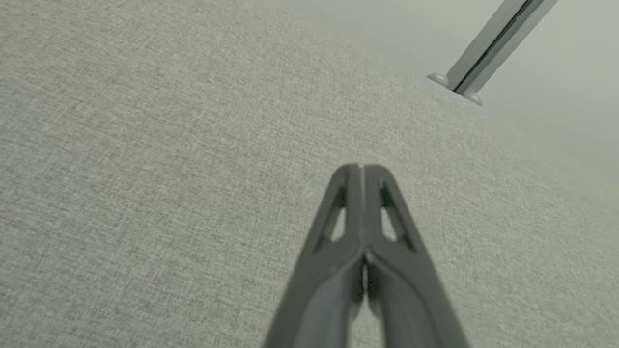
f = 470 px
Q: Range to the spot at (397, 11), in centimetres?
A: About 71.8 cm
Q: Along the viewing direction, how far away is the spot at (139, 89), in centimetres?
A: About 25.6 cm
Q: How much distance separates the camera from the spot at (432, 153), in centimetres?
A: About 33.4 cm
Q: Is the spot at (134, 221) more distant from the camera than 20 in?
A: No
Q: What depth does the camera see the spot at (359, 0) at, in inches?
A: About 28.2 in
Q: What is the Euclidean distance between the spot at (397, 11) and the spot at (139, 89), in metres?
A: About 0.556 m
